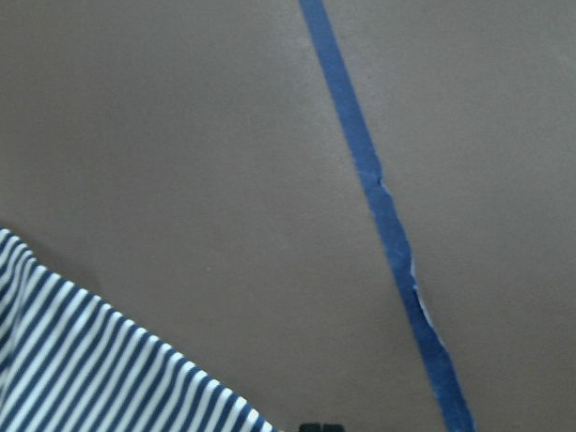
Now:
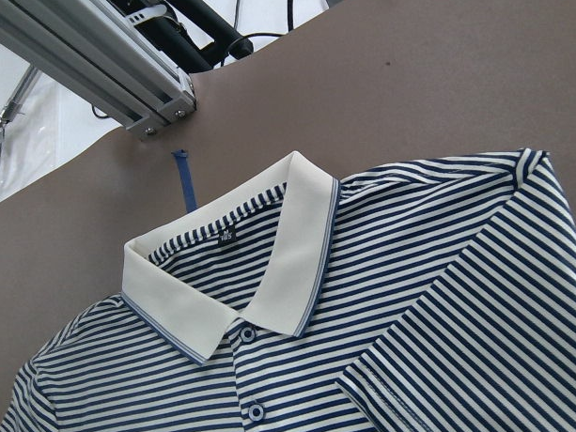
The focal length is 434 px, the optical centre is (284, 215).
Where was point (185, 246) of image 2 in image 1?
out of view
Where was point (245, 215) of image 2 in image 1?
out of view
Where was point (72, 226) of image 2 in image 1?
out of view
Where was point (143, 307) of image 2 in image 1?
out of view
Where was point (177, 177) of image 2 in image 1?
out of view
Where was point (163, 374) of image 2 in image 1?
out of view
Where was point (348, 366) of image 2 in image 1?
out of view
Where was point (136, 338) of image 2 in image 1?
out of view
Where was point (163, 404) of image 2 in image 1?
out of view
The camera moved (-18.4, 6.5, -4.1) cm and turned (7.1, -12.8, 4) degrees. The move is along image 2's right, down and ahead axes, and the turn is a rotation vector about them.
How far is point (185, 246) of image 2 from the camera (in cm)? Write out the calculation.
In image 1: out of view, so can't triangulate
Estimated depth ≈ 33.2 cm
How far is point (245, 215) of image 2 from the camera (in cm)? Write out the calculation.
In image 1: out of view, so can't triangulate
Estimated depth ≈ 32.1 cm
